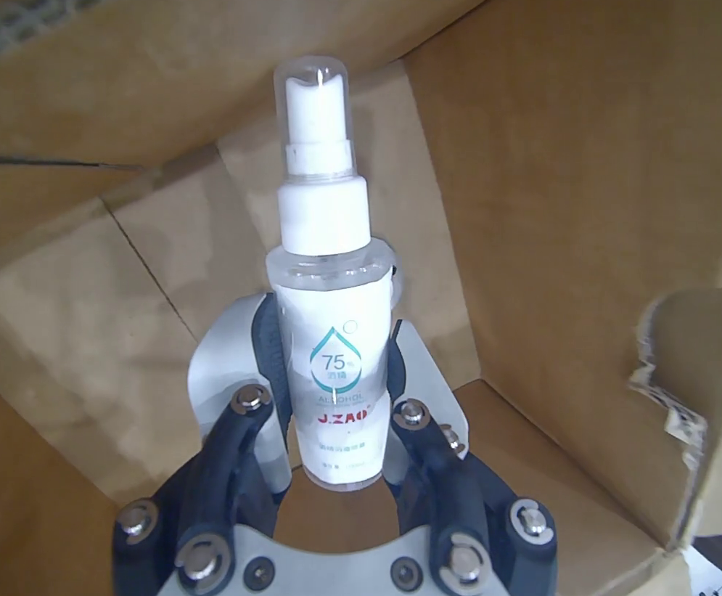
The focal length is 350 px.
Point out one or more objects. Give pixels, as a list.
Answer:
- clear spray bottle [328,320]

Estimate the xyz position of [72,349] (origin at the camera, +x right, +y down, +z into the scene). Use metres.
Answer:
(-0.182, 0.031, 0.199)

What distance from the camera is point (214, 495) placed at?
0.220 feet

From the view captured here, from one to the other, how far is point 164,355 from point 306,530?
151 millimetres

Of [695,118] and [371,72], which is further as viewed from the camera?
[371,72]

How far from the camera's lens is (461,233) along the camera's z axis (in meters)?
0.23

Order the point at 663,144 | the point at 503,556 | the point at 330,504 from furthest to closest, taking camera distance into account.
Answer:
the point at 330,504 > the point at 663,144 > the point at 503,556

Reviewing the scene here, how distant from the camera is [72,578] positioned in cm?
14.8

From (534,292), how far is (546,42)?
0.363ft

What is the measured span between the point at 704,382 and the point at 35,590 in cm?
30.0

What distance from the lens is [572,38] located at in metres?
0.12

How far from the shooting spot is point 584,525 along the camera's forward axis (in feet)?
0.57

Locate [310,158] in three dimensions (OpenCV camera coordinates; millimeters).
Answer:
(-14, -38, 97)

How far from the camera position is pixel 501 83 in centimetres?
15.2

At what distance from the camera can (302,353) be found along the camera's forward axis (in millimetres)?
113

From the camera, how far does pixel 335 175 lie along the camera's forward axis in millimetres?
100

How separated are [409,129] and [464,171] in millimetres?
47

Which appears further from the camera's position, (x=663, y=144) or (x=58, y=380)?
(x=58, y=380)
